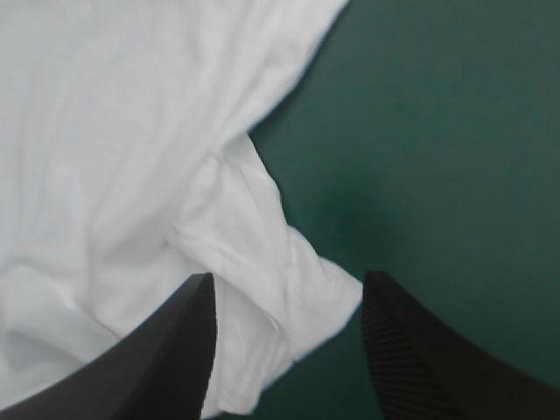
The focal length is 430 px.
In the actual world, the surface at (378,24) is how far from the surface at (308,253)?
[A] 557 millimeters
[B] 301 millimeters
[C] 163 millimeters
Answer: C
If you stretched a string from the surface at (374,373) straight to the surface at (108,35), how long would it be?
[A] 1306 millimeters
[B] 632 millimeters
[C] 306 millimeters
[D] 2700 millimeters
Answer: C
Is the gap between the camera and the surface at (308,253) smaller than 510 millimeters?
[A] Yes
[B] No
Answer: A
How far is the surface at (34,318) to the surface at (417,355)?
[A] 167 millimeters
[B] 319 millimeters
Answer: B
What is the depth value of the surface at (417,355)?
[A] 167 millimeters
[B] 773 millimeters
[C] 360 millimeters
[D] 78 millimeters
Answer: D
Find the distance between the surface at (34,318) and the camera.
[A] 164 millimeters
[B] 317 millimeters
[C] 85 millimeters
Answer: B
Which sits further from the lens, the surface at (374,373) or the surface at (108,35)?
[A] the surface at (374,373)
[B] the surface at (108,35)
Answer: B
Estimate how far from the lens the surface at (378,24) is.
[A] 93 millimeters
[B] 166 millimeters
[C] 296 millimeters
Answer: C
